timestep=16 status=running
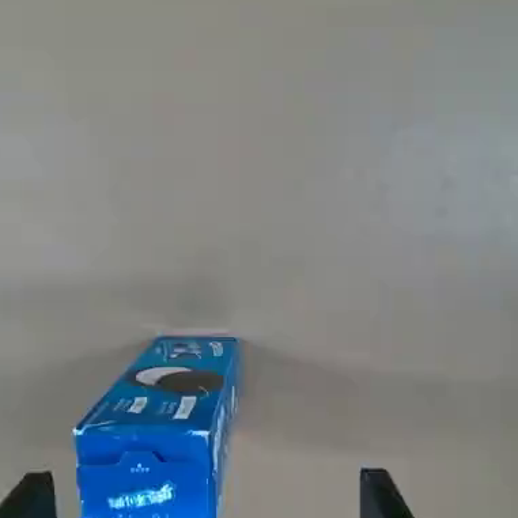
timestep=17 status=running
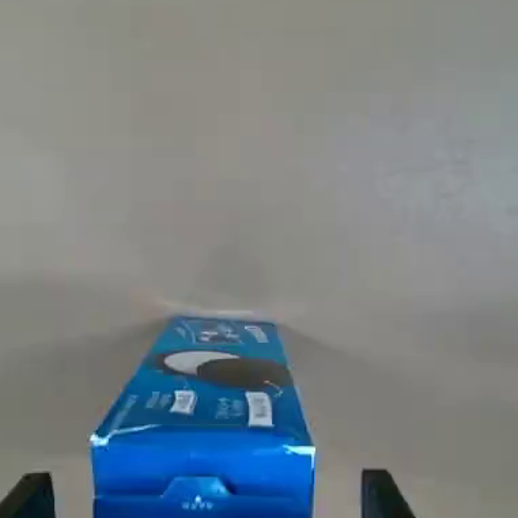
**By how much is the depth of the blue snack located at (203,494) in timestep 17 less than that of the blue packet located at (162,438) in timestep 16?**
8.9 centimetres.

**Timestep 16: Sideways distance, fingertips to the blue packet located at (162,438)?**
2.6 centimetres left.

